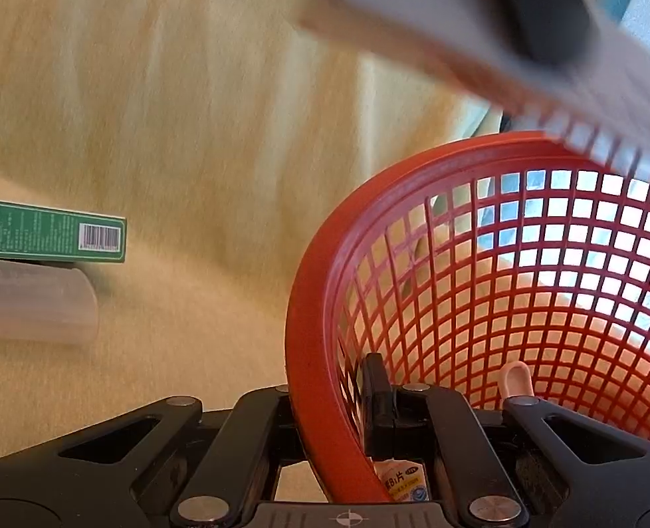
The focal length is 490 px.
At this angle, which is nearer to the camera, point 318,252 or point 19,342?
point 318,252

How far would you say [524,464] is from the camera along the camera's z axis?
70 millimetres

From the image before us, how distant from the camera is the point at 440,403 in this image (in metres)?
0.09

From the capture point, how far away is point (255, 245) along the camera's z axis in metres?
0.55

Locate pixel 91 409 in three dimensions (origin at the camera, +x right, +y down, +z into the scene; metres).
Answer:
(-0.130, 0.081, 0.247)

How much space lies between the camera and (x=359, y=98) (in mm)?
522

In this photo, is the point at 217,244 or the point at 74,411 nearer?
the point at 74,411

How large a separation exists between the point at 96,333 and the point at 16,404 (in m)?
0.09

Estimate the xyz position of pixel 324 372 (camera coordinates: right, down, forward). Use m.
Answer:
(0.000, 0.021, 0.096)

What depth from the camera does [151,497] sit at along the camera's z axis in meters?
0.06

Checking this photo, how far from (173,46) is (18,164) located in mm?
197

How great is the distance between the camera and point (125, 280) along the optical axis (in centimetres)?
41.1

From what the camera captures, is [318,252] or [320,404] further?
[318,252]

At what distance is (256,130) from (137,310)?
9.15 inches

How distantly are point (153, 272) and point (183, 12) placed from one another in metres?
0.26

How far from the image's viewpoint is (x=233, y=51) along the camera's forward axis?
1.531 feet

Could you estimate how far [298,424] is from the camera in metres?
0.09

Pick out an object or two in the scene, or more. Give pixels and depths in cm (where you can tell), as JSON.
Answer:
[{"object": "clear plastic bottle", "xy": [26, 298]}, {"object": "yellow sofa cover", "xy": [149, 53], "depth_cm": 43.9}, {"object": "green box", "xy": [38, 231], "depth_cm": 27.0}, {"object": "small yellow-labelled pack", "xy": [404, 485]}, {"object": "red basket", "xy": [314, 318], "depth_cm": 11.0}]
